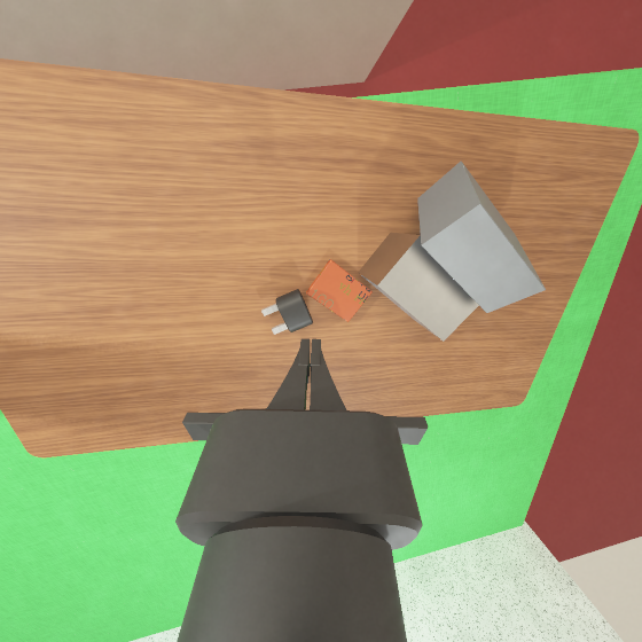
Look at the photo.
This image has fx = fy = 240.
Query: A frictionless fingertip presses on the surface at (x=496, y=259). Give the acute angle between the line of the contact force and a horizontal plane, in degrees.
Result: 55
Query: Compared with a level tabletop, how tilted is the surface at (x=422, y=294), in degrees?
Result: 0
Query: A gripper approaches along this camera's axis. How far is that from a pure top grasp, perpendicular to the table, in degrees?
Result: 24
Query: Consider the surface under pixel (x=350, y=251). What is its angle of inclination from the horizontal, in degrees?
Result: 0
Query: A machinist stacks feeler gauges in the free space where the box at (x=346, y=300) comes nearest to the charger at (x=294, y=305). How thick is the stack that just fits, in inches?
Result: 0.2
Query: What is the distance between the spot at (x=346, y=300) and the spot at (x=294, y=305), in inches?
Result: 2.3
